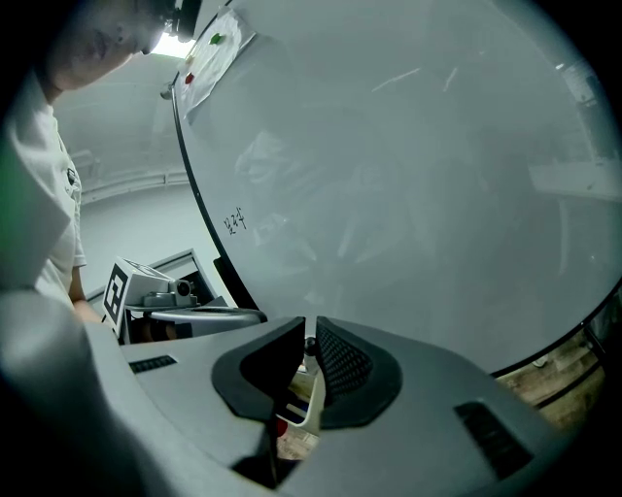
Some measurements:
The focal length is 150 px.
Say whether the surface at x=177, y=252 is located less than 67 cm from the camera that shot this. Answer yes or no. no
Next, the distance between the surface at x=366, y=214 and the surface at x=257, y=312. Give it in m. 0.127 m
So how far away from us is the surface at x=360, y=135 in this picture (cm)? 9.1 cm
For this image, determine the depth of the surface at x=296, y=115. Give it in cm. 10.4 cm
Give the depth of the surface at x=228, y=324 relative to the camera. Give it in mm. 105 mm
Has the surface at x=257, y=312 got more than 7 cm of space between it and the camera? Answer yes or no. yes
